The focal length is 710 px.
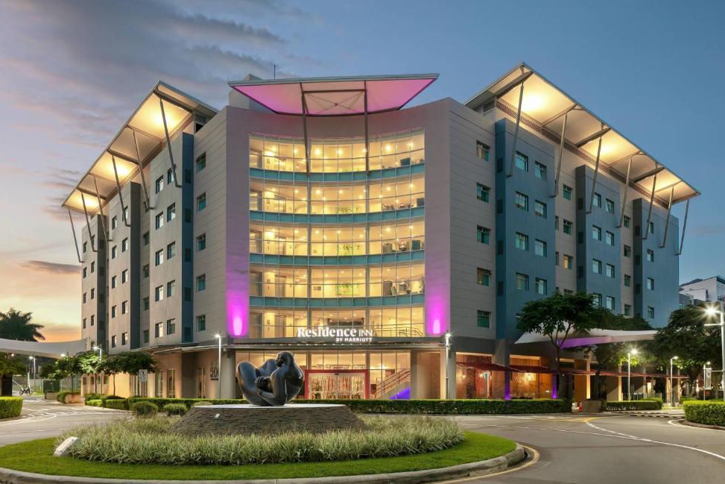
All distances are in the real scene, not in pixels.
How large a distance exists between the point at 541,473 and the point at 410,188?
4618cm

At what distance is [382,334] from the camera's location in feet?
199

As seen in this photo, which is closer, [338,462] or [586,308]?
[338,462]

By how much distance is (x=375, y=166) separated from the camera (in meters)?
63.9

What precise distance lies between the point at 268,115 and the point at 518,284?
27.1 m

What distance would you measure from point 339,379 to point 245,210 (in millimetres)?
16719

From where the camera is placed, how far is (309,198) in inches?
2530

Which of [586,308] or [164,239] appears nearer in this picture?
[586,308]

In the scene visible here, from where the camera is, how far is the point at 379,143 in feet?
210

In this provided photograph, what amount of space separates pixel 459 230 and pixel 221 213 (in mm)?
20492

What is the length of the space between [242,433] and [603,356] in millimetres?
51287

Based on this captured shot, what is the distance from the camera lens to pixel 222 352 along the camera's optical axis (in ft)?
198

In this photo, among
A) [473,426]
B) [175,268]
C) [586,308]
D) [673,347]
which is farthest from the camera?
[175,268]

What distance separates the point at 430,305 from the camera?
58424 millimetres

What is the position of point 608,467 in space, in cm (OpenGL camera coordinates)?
(613, -563, -1775)

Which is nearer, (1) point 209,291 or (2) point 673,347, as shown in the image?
(2) point 673,347

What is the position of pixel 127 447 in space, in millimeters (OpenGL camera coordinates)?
(-5664, -4944, -17180)

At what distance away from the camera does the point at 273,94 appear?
2393 inches

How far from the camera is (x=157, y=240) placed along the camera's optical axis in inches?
2887

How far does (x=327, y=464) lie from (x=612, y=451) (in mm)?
10267

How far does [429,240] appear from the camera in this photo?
59.5 meters

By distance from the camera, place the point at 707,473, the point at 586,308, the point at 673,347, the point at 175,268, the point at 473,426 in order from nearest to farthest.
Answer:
the point at 707,473
the point at 473,426
the point at 673,347
the point at 586,308
the point at 175,268

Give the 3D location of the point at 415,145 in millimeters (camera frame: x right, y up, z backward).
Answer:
(4607, 8374, -62046)
